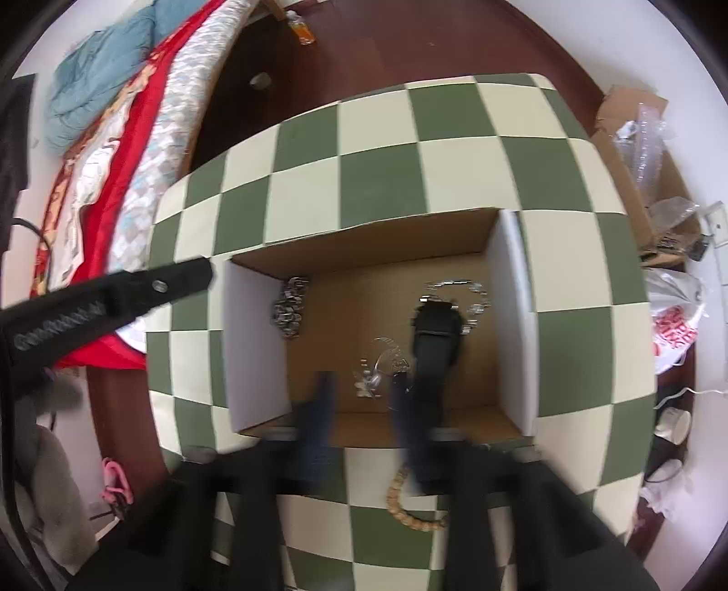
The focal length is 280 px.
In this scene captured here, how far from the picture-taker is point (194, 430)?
0.835ft

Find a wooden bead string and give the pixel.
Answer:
[394,503]

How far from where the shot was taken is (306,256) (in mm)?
180

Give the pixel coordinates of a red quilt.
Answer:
(143, 126)

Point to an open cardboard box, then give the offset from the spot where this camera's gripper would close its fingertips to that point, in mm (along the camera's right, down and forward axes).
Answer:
[510,318], offset (81, -31, 11)

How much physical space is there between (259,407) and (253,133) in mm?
1054

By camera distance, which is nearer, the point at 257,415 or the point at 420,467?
the point at 420,467

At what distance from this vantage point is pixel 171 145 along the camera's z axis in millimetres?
375

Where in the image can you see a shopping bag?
[673,327]

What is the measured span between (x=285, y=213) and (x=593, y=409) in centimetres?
31.4

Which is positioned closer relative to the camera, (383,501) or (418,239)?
(418,239)

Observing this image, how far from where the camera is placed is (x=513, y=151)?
18.8 cm

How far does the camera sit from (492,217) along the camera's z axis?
13.6cm

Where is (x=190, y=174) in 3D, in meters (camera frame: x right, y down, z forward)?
(-0.236, -0.186, 0.301)

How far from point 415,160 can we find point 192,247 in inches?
10.16

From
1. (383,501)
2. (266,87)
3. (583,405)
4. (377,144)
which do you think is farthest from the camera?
(266,87)

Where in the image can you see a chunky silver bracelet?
(288,307)

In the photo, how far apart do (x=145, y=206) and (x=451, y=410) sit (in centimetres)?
51.9

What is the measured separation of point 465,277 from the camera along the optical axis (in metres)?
0.191

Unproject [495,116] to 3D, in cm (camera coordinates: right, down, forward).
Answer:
(12.4, -18.0, 19.4)

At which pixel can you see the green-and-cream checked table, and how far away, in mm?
[386,167], 219 mm

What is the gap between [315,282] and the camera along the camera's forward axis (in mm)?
224

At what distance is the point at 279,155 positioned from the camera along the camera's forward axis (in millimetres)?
255
